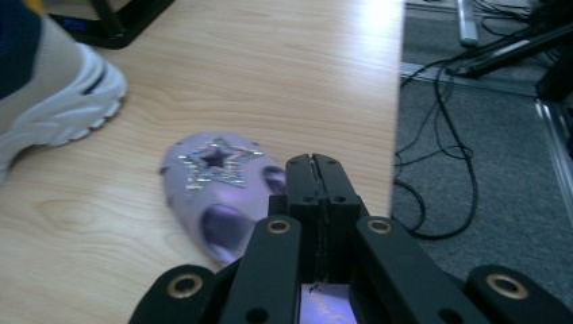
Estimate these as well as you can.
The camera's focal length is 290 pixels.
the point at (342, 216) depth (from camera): 0.080 m
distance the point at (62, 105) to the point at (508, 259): 0.999 m
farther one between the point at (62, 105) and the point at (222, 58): the point at (222, 58)
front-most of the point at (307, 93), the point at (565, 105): the point at (307, 93)
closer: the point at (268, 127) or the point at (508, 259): the point at (268, 127)
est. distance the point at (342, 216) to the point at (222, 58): 0.261 m
